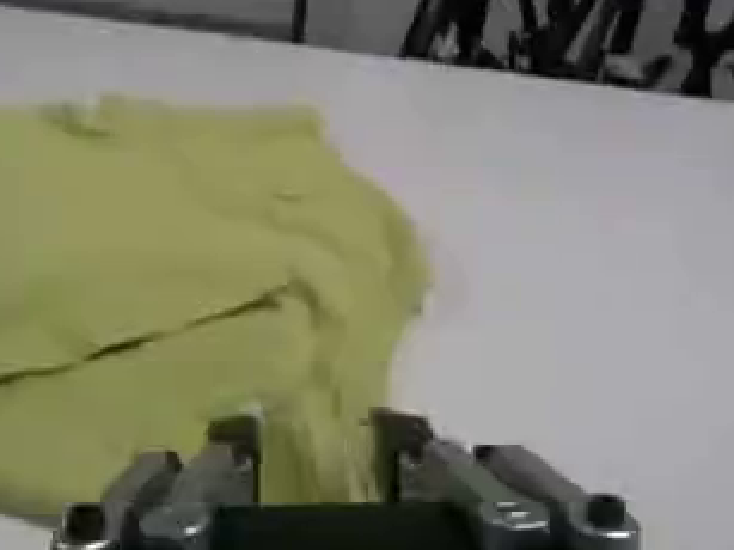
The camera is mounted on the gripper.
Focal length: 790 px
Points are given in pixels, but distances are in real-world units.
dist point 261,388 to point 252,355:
2.1 cm
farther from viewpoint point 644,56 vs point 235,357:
point 644,56
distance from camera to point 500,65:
132.5 cm
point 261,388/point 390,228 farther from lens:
point 390,228
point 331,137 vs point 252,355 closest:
point 252,355
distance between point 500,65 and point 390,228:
97.0 cm
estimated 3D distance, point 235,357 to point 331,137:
25.8 cm
